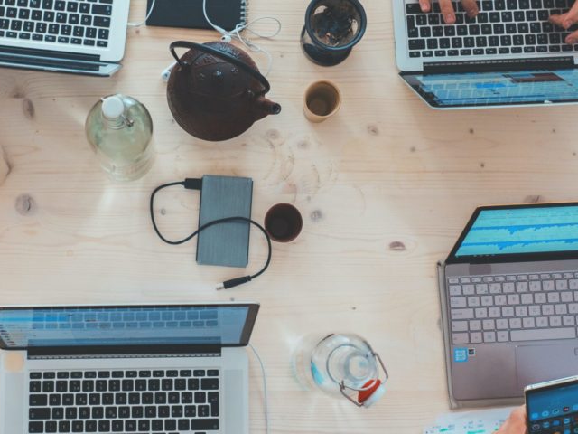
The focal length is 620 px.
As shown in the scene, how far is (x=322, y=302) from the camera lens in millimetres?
1042

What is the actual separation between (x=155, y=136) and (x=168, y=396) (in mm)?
427

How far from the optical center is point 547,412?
950mm

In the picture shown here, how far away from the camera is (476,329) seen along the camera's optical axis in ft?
3.46

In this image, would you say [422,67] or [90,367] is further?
[422,67]

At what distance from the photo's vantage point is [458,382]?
1.05 meters

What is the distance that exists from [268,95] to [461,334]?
1.68 ft

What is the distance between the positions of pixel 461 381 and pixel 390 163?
38cm

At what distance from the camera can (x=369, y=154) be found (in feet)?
3.57

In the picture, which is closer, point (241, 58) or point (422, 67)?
point (241, 58)

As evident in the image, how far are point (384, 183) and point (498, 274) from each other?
9.3 inches

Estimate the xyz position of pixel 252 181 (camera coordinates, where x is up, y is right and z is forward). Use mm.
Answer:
(60, -63, 1037)

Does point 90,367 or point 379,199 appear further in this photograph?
point 379,199

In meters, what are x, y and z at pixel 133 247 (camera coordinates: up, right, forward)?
(-0.05, -0.26, 1.01)

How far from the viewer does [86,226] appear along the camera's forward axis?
1000mm

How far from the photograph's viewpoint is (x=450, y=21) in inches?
40.9

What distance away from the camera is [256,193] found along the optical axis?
104cm

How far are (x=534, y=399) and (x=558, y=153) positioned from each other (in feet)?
1.45

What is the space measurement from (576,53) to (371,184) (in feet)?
1.33

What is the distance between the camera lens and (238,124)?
0.92 metres

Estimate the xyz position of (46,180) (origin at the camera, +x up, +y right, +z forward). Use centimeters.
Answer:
(6, -41, 100)
